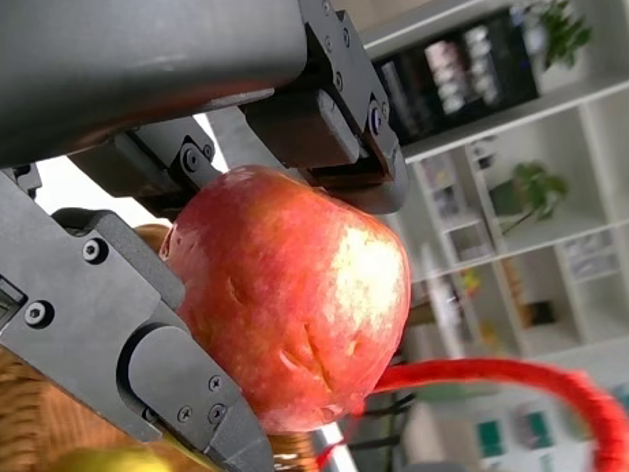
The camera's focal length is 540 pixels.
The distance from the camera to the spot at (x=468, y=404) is 3.5m.
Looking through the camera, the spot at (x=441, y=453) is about 2.9m away.
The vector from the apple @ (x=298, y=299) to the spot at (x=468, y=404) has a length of 3.7m.
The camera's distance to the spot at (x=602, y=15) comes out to 2.9m.
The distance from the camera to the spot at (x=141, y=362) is 0.1m.
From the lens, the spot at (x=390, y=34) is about 3.0m away.
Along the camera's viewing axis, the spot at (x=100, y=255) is 0.1m out.
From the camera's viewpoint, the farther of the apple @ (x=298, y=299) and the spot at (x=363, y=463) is the spot at (x=363, y=463).
